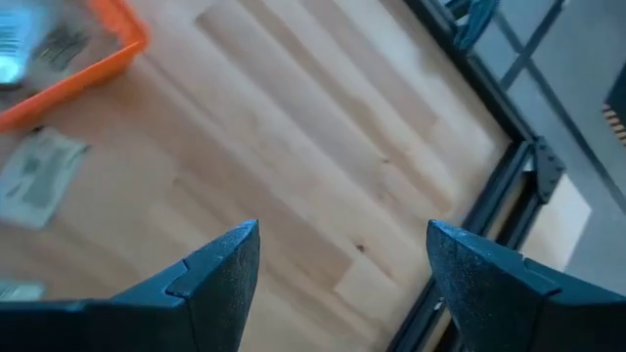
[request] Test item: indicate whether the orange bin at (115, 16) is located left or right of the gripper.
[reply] left
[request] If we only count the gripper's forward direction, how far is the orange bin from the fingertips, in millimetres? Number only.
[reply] 123
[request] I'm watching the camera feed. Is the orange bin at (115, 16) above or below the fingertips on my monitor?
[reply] above
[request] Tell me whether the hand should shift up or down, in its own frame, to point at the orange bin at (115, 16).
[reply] up
